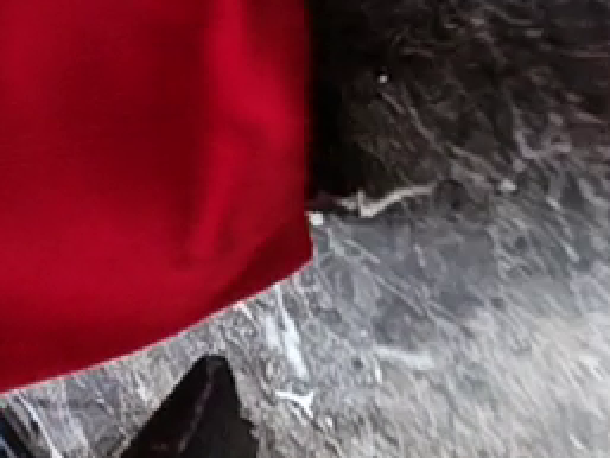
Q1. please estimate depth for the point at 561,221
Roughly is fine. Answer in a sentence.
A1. In this image, the depth of the point at 561,221 is roughly 122 mm.

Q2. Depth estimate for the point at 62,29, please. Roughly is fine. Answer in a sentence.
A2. The point at 62,29 sits 113 mm from the camera.

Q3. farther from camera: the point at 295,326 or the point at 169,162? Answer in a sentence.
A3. Between the point at 295,326 and the point at 169,162, the more distant from the lens is the point at 295,326.

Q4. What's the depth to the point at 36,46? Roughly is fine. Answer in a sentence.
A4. The camera is separated from the point at 36,46 by 110 mm.

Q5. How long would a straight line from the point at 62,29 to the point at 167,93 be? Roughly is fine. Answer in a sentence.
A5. The actual distance between the point at 62,29 and the point at 167,93 is close to 19 mm.

